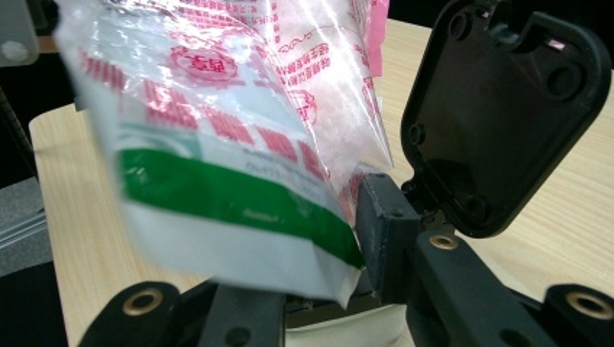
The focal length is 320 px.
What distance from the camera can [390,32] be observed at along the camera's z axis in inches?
21.42

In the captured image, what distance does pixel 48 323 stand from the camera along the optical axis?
0.268m

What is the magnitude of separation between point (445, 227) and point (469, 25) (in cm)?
8.1

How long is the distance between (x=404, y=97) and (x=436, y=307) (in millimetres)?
348

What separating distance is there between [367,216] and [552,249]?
7.78 inches

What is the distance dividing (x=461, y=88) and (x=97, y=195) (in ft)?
1.013

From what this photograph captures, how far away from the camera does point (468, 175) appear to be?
0.118 m

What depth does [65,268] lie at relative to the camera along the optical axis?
0.232 meters

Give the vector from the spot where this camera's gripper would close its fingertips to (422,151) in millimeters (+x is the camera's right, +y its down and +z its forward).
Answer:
(45, -17, 36)

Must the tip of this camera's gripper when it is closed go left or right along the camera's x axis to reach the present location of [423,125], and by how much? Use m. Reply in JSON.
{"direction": "right", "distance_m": 0.045}

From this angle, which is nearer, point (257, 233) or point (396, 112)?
point (257, 233)

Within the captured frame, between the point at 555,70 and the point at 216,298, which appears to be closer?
the point at 216,298

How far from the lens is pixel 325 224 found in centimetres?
7.5

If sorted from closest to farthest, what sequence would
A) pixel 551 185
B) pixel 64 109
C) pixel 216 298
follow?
1. pixel 216 298
2. pixel 551 185
3. pixel 64 109

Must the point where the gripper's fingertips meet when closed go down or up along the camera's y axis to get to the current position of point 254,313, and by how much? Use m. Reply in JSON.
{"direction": "down", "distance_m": 0.019}

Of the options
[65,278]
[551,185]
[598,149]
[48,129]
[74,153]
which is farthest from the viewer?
[48,129]

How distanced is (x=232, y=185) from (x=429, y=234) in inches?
1.89

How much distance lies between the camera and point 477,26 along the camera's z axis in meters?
0.109

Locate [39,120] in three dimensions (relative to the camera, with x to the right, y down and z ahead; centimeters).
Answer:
(-34.8, -6.9, 40.8)

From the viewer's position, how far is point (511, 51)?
9.4cm

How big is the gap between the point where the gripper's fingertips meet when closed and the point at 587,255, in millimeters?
205

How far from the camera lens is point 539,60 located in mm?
87

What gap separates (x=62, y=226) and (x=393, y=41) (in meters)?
0.501

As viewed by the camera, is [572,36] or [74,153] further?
[74,153]

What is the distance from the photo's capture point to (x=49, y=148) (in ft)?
1.166

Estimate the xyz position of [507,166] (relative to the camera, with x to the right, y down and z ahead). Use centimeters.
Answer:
(6.4, -0.2, 9.9)

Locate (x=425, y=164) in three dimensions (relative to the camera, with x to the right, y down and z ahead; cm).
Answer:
(5.5, -0.4, 14.5)
